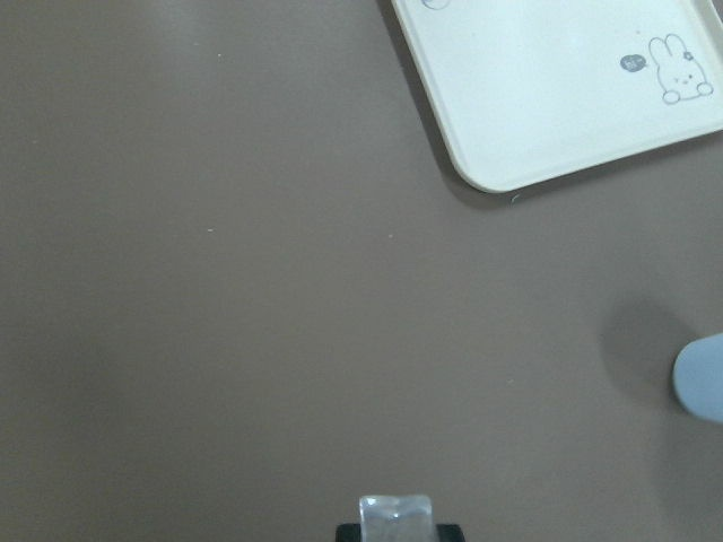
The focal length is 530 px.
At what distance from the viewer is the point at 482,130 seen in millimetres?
394

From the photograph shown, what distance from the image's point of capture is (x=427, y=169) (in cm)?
37.7

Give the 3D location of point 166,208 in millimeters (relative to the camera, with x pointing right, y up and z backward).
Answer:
(-121, 41, -326)

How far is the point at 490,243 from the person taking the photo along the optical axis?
0.377 m

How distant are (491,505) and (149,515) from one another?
0.206 m

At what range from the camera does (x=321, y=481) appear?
0.314 meters

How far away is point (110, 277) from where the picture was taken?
1.016 feet

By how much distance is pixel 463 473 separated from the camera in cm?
33.5

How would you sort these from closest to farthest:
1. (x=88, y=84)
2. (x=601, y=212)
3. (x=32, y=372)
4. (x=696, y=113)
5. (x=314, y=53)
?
(x=32, y=372), (x=88, y=84), (x=314, y=53), (x=601, y=212), (x=696, y=113)

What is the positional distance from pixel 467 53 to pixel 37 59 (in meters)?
0.298

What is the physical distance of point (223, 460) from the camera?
11.93 inches

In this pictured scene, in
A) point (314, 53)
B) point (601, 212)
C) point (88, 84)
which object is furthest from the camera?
point (601, 212)

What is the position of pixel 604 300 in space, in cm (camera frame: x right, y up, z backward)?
(18.0, -2.0, -39.0)

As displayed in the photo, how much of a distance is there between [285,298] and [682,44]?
1.391 ft

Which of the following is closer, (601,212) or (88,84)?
(88,84)

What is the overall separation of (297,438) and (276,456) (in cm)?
1.6

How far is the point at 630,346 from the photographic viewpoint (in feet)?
1.268

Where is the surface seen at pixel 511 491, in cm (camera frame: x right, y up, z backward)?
(9.7, -14.1, -34.0)

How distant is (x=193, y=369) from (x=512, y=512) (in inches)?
8.66

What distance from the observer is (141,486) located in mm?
290

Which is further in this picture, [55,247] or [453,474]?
[453,474]

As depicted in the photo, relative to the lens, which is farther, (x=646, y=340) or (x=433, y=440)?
(x=646, y=340)

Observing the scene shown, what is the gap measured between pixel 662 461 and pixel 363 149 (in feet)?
1.006
